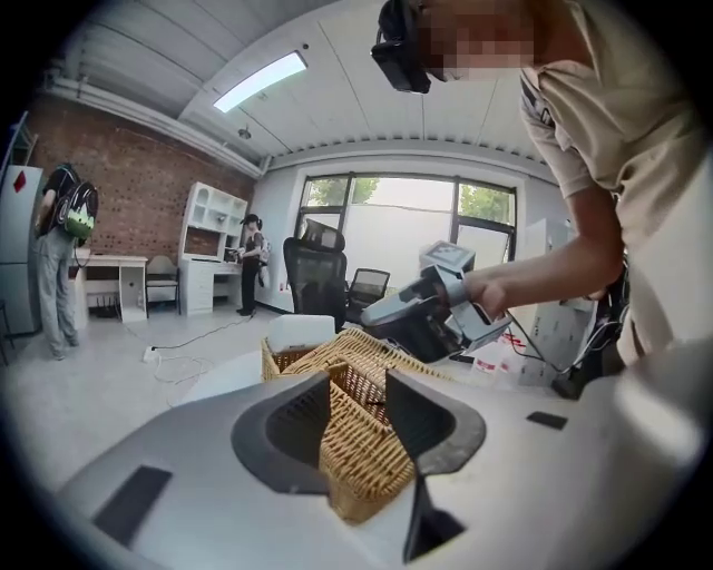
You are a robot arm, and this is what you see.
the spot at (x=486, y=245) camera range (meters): 2.1
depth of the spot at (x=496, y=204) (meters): 2.0
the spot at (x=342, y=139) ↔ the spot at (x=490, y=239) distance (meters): 2.8
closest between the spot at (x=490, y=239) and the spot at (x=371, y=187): spot at (x=490, y=239)
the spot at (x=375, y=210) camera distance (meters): 2.6
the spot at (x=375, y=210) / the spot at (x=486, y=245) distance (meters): 1.8
